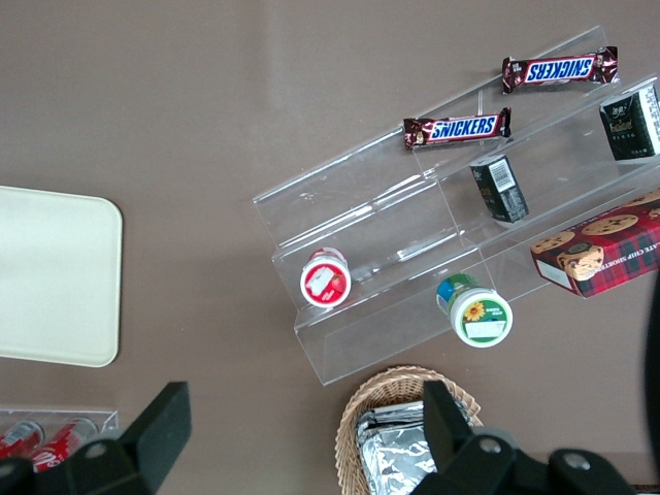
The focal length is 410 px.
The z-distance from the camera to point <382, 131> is 544 millimeters.
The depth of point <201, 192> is 565 millimeters.
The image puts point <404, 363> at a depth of 604 millimeters.
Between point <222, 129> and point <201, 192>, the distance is 90 millimeters.
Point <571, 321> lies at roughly 585 millimeters from the camera.
